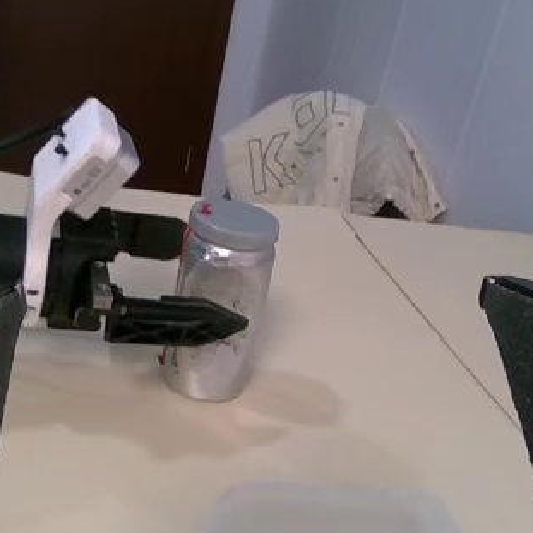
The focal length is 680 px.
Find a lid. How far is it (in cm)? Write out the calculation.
Position in the image: (233, 223)
Edge pixels: (191, 216), (278, 233)
Size in the image = sqrt((278 - 191)^2 + (233 - 216)^2) = 89 px
True size: about 5.1 cm
Distance = focal length * true size / size in the image = 680 * 5.1 / 89 = 39.0 cm
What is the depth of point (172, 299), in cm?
36.4
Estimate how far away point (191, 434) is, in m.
0.372
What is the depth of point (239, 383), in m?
0.406
